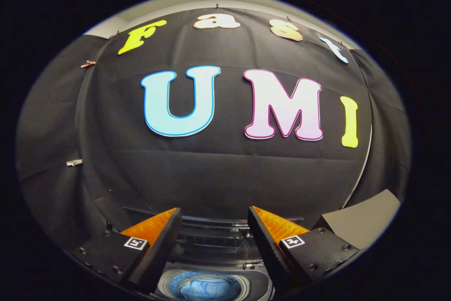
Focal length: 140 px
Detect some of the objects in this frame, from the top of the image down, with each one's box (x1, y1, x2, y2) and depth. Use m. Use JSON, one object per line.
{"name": "light blue letter U", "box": [141, 66, 220, 137], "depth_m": 0.481}
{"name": "pink letter M", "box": [243, 69, 323, 141], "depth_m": 0.437}

